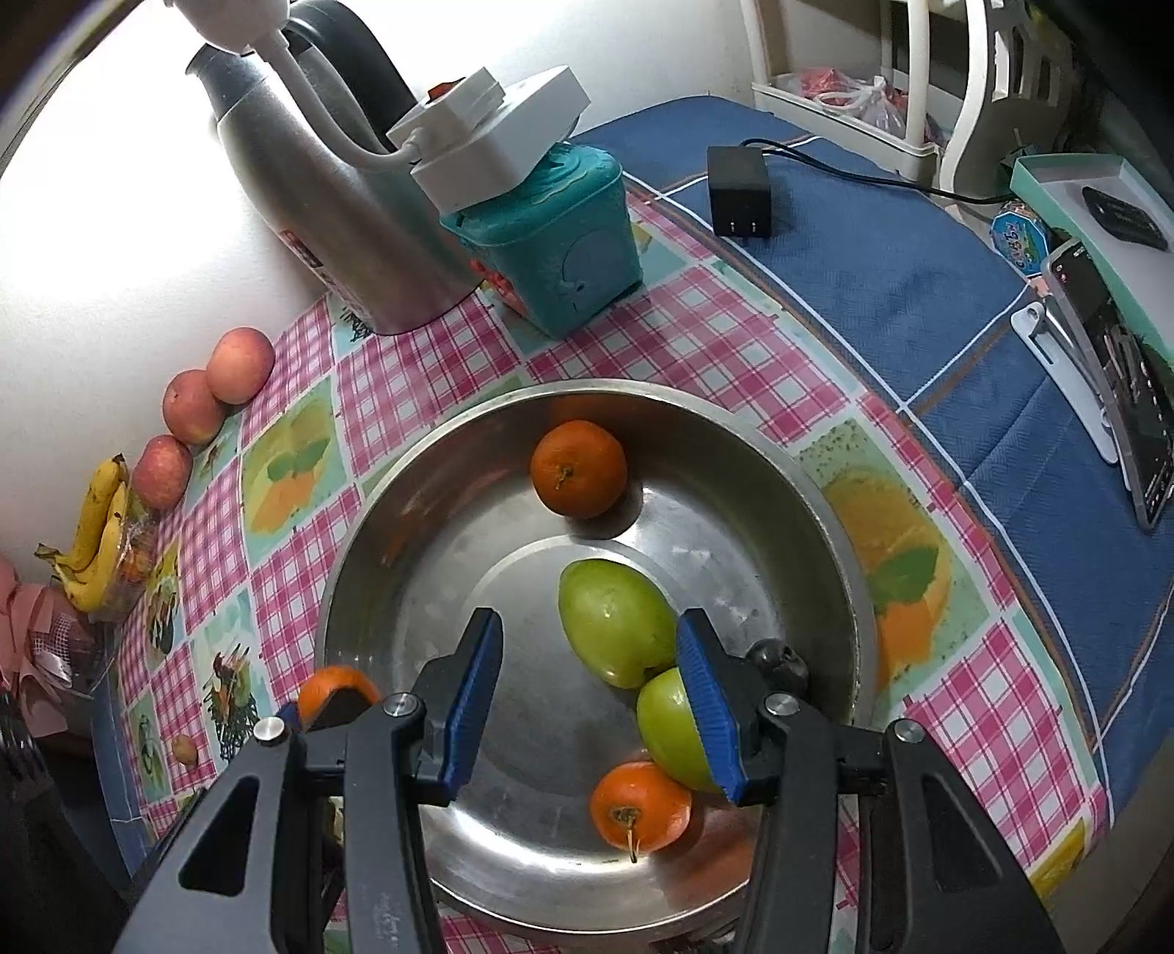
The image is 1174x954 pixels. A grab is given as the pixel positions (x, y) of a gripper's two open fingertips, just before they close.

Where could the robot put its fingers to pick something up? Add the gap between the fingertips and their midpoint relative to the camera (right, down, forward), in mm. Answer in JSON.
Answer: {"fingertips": [[696, 200], [784, 201]], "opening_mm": 60, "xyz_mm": [102, -201, 235]}

